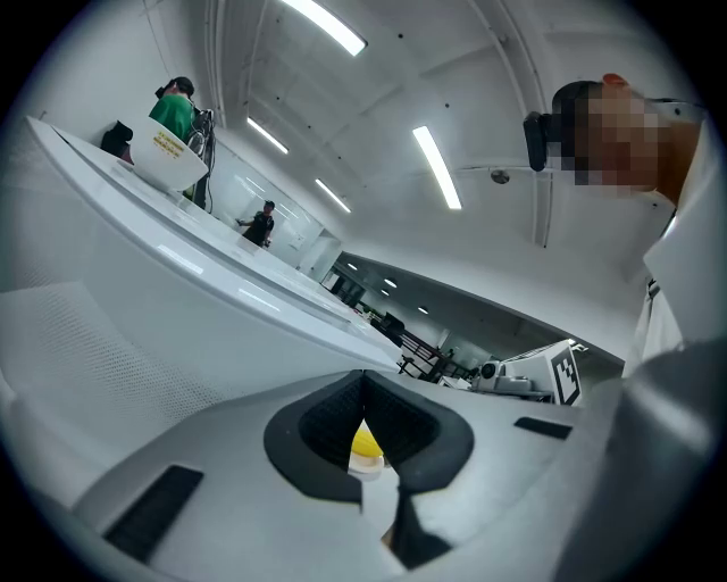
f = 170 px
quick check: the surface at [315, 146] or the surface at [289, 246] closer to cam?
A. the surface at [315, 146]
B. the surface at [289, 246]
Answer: A.
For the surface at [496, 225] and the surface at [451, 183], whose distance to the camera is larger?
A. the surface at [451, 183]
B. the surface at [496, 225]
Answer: B.
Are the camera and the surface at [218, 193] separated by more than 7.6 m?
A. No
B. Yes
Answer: A.
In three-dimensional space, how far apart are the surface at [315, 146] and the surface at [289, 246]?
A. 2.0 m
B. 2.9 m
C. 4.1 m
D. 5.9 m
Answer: B.
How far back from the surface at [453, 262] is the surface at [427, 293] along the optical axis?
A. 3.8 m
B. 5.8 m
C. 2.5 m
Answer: C.
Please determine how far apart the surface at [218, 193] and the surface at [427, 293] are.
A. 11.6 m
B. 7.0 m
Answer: B.
